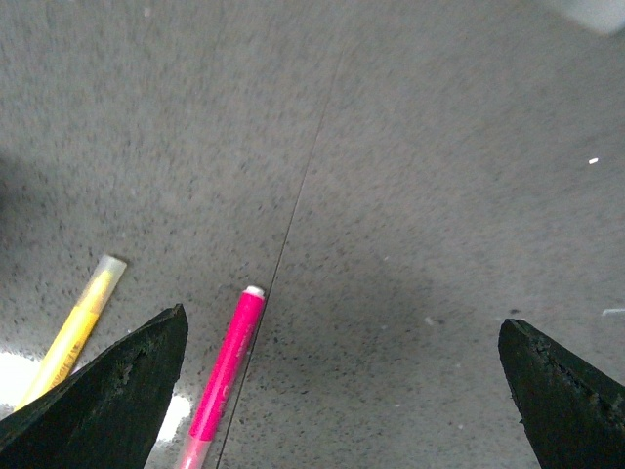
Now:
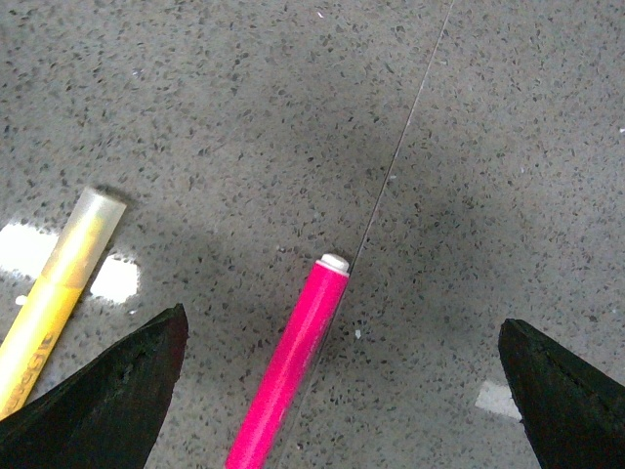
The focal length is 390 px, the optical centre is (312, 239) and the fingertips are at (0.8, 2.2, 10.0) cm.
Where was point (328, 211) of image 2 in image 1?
[250, 262]
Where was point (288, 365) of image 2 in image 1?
[228, 360]
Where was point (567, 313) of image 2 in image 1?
[422, 319]
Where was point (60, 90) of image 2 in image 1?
[91, 204]
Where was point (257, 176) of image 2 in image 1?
[205, 243]
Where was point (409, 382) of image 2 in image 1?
[315, 372]
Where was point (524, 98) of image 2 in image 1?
[368, 187]
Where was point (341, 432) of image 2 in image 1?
[270, 410]
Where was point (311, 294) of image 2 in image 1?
[240, 311]
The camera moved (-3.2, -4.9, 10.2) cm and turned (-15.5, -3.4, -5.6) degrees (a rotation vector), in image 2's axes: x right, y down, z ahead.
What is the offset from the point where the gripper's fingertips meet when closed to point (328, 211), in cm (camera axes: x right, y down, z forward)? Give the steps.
In image 1: (250, 262)
Lens distortion: small
Corrected for the turn = (250, 262) rotated by (15.5, 3.4, 5.6) degrees = (276, 150)
Shift in y = 150 - 211 = -61 px
Pixels from centre = 150 - 239 = -89 px
Depth = (focal length · move down - pixels from centre · move ahead) / shift = (390 · (-4.9) - (-89) · 10.2) / (-61) = (-1911 - (-907.8)) / (-61) = -1003.2 / (-61) = 16.4 cm
Right of the camera = (x - centre x) · depth / focal length = (328 - 312) · 16.4 / 390 = 0.7 cm
Down from the camera = (y - centre y) · depth / focal length = (211 - 239) · 16.4 / 390 = -1.2 cm
From the fingertips = (right, down, depth) - fingertips = (0.7, -1.2, 16.4) - (0.8, 2.2, 10.0) = (-0.1, -3.4, 6.4) cm
Would the fingertips close on that exact spot? no
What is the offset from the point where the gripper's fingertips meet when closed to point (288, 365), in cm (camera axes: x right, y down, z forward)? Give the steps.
In image 1: (228, 360)
Lens distortion: small
Corrected for the turn = (228, 360) rotated by (15.5, 3.4, 5.6) degrees = (249, 243)
Shift in y = 243 - 365 = -122 px
Pixels from centre = 243 - 239 = 4 px
Depth = (focal length · move down - pixels from centre · move ahead) / shift = (390 · (-4.9) - 4 · 10.2) / (-122) = (-1911 - 40.8) / (-122) = -1951.8 / (-122) = 16.0 cm
Right of the camera = (x - centre x) · depth / focal length = (288 - 312) · 16.0 / 390 = -1.0 cm
Down from the camera = (y - centre y) · depth / focal length = (365 - 239) · 16.0 / 390 = 5.2 cm
From the fingertips = (right, down, depth) - fingertips = (-1.0, 5.2, 16.0) - (0.8, 2.2, 10.0) = (-1.8, 3.0, 6.0) cm
Would the fingertips close on that exact spot? no
